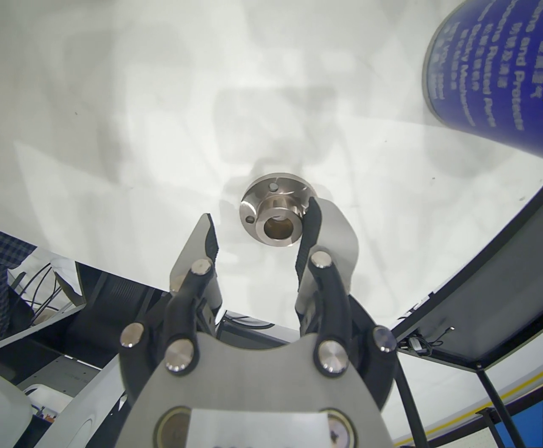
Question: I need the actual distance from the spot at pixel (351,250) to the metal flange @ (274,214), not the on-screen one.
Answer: 1.9 inches

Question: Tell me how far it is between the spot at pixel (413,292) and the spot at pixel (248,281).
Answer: 5.9 inches

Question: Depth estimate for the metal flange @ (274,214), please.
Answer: 4.7 inches

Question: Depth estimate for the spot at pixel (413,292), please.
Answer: 6.9 inches

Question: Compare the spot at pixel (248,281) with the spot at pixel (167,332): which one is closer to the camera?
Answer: the spot at pixel (167,332)

